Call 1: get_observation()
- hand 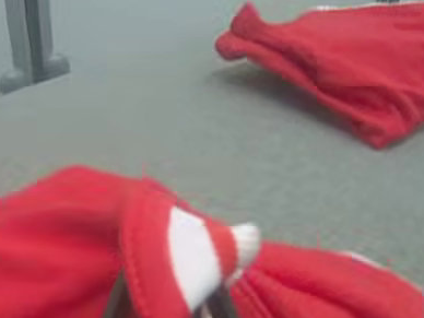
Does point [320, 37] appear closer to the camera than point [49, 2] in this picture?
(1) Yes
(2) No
(1)
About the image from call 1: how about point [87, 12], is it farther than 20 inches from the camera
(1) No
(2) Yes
(2)
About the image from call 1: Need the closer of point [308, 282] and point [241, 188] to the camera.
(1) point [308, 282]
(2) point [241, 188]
(1)
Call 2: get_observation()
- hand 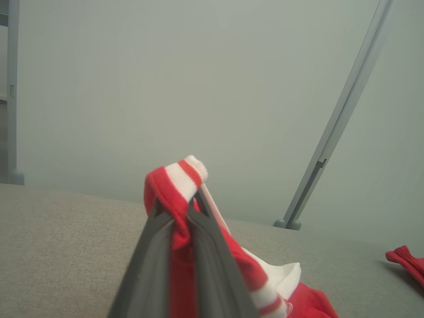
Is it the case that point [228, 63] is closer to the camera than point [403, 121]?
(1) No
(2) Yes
(2)
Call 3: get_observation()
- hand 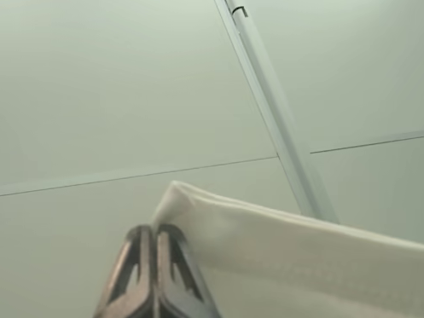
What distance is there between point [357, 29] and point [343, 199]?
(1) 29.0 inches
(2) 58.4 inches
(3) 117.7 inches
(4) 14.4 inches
(4)
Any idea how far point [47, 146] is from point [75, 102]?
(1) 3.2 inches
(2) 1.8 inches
(1)
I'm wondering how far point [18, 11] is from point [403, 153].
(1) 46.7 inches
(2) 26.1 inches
(2)
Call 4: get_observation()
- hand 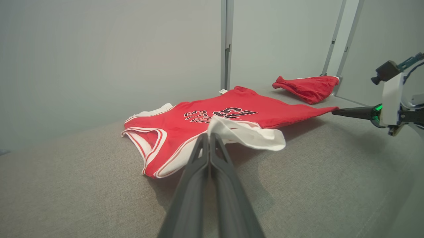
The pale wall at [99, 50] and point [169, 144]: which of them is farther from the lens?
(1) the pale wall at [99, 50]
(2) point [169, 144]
(1)
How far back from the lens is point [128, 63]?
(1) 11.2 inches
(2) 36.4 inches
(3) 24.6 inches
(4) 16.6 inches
(3)
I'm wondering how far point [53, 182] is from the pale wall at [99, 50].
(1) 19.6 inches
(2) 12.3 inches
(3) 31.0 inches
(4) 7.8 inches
(1)
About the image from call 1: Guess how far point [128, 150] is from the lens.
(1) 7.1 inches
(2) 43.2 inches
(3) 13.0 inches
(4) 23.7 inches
(3)
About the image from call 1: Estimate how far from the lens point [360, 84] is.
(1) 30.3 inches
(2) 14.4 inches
(2)
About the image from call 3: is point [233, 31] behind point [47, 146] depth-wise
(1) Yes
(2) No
(1)
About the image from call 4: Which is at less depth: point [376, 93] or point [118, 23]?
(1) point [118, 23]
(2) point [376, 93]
(1)
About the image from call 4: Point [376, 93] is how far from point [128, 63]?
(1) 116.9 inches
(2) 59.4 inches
(2)
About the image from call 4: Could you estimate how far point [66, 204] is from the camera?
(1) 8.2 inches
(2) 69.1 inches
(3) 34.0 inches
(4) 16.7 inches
(1)
